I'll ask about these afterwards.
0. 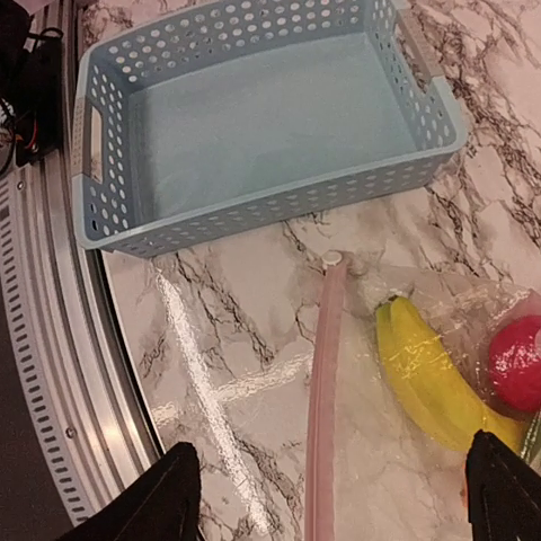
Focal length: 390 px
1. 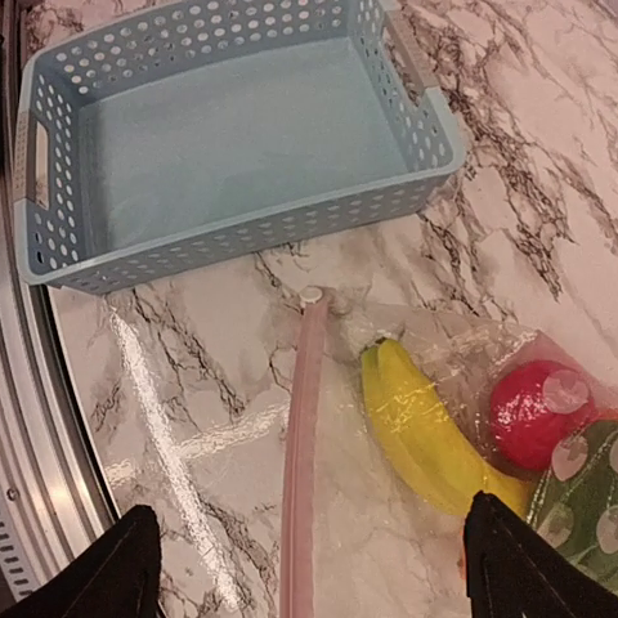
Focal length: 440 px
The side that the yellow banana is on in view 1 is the right.
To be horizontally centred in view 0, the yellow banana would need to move left.
